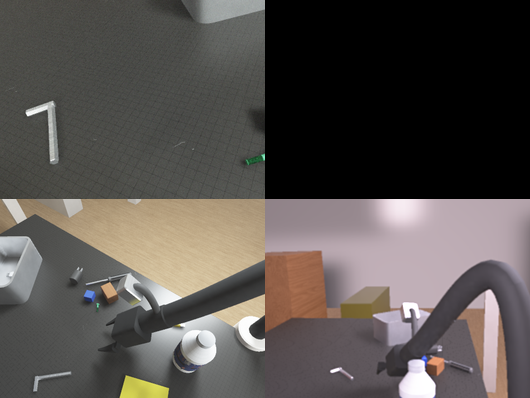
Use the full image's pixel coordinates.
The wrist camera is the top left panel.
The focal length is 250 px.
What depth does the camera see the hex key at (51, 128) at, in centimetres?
Depth: 26.0 cm.
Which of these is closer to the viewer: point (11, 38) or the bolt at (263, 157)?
That would be the bolt at (263, 157).
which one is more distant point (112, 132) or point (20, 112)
Point (20, 112) is the more distant one.
